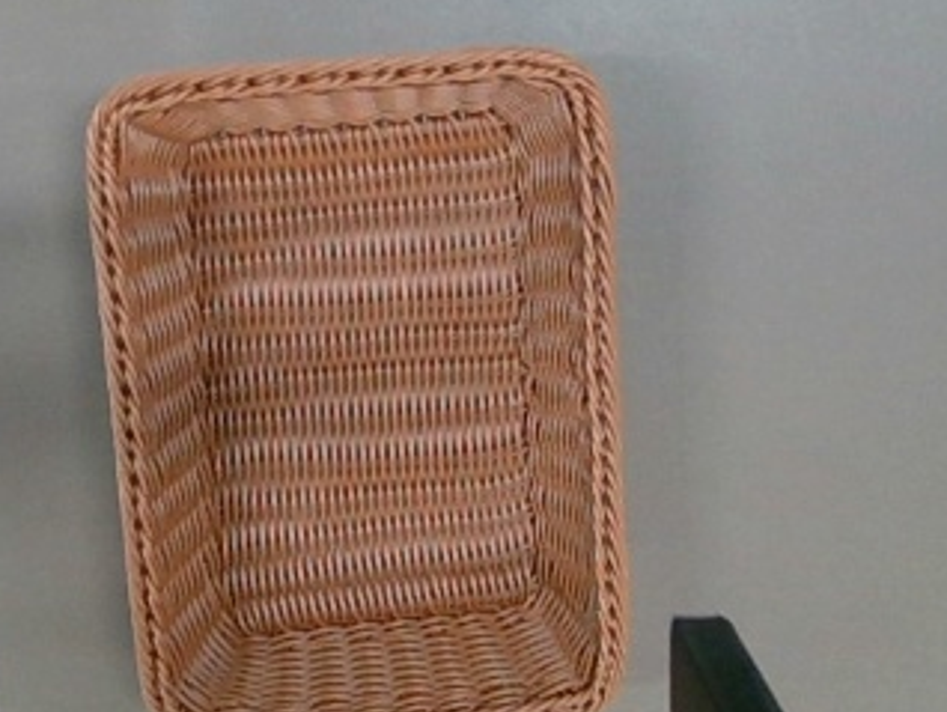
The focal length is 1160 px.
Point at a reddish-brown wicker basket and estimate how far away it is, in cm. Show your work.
Pixel: (358, 254)
Edge pixels: (115, 416), (614, 382)
Apparent size = √((614 - 115)² + (416 - 382)²) = 500 px
Actual size ≈ 24.1 cm
Distance = focal length · actual size / apparent size = 1160 · 24.1 / 500 = 55.9 cm
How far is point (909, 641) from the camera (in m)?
0.640
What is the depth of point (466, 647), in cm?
61.5
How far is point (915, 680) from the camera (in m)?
0.644
